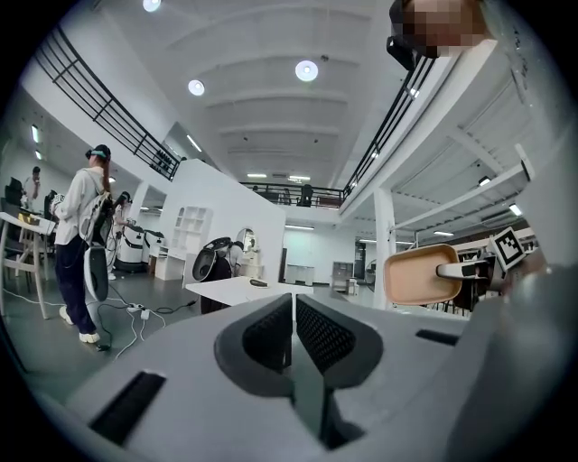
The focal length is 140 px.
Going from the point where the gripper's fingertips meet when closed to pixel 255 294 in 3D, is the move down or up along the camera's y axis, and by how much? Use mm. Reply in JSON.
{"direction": "down", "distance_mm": 332}

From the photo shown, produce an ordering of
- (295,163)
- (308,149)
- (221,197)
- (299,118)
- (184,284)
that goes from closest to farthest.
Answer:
(184,284) < (221,197) < (299,118) < (308,149) < (295,163)

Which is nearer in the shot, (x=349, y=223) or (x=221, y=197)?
(x=221, y=197)

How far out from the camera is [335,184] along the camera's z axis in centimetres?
645.2

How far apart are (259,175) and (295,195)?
3.675 meters

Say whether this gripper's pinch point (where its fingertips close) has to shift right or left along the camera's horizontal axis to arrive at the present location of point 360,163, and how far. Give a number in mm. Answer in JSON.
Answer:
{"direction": "right", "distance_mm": 1893}

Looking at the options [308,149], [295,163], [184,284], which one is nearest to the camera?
[184,284]

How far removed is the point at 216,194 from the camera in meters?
3.224

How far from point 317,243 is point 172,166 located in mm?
6113

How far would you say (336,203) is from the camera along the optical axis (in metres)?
4.767

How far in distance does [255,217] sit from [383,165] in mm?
2773

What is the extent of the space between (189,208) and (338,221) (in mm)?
4434

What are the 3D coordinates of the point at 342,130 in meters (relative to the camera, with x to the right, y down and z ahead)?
(2.006, -3.863, 4.510)

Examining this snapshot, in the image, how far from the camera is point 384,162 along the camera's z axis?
187.4 cm

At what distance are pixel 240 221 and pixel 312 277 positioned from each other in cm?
340.5

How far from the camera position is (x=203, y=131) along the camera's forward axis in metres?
4.255

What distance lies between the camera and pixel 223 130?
499.5 cm

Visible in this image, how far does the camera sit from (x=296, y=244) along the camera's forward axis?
5.389 metres

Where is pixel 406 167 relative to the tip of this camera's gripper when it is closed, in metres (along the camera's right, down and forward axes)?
(1.653, -0.935, 1.416)

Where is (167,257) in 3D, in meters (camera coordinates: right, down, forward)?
(-2.678, 0.636, 2.311)

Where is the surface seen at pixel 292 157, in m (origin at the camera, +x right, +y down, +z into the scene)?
(0.022, -3.608, 6.472)

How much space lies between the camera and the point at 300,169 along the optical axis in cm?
719.8

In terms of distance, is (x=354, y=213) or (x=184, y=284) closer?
(x=184, y=284)

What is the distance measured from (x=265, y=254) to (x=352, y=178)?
11.370 feet

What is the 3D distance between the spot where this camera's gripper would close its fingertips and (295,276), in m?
5.088

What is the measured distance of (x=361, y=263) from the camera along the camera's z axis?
5.518m

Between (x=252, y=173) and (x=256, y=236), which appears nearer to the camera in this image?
(x=256, y=236)
